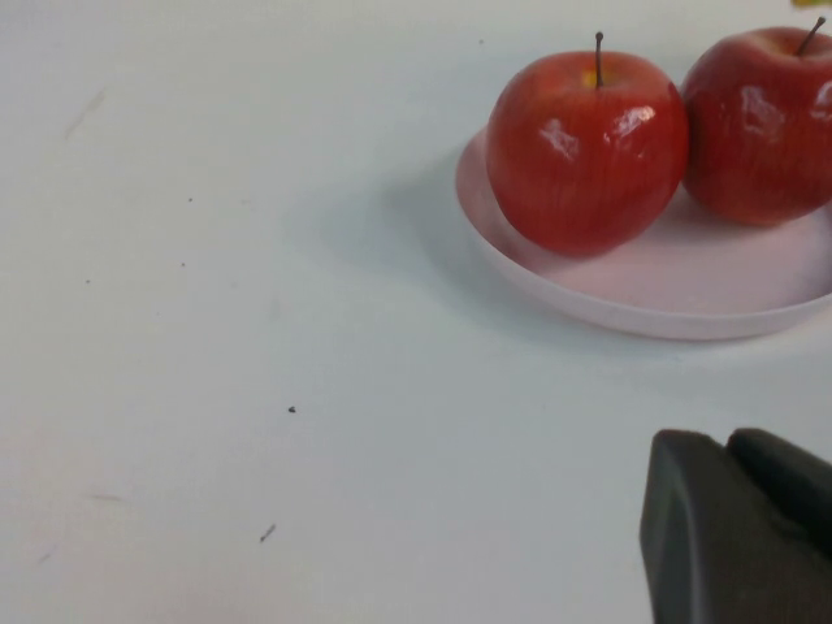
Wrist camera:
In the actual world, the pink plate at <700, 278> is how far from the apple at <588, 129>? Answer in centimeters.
About 8.5 cm
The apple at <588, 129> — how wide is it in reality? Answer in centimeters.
About 7.9 cm
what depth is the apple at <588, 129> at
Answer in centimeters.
About 28.8 cm
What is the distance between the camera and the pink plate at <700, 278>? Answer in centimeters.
About 32.7 cm
